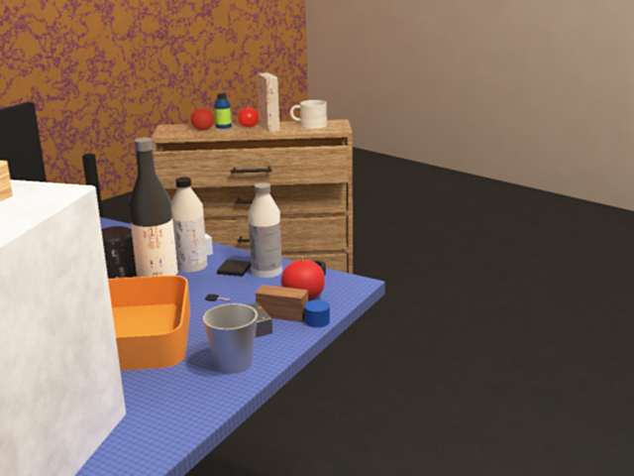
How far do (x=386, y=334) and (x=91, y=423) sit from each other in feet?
5.820

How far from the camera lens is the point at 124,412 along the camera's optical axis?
116.0 centimetres

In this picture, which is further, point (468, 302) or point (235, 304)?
point (468, 302)

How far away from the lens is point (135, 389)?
4.018 feet

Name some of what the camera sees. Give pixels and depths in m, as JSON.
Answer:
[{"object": "bottle", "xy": [264, 234], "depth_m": 1.545}]

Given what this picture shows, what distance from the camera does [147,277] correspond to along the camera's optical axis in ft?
4.768

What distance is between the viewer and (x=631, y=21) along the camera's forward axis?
3541 mm

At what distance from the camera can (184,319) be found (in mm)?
1336

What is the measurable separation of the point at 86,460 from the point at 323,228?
1689 mm

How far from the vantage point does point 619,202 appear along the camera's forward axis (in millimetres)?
3831

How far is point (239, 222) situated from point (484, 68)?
200.4 centimetres

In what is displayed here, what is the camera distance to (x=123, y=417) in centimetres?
115.6

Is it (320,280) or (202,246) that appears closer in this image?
(320,280)

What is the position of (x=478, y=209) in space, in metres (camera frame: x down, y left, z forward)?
(-0.136, -0.781, 3.855)

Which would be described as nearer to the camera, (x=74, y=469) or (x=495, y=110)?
(x=74, y=469)

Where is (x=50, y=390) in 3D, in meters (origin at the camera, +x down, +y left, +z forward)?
(0.184, 0.324, 0.969)

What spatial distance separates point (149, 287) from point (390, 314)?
1.552m

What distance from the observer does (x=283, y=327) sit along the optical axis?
1393 millimetres
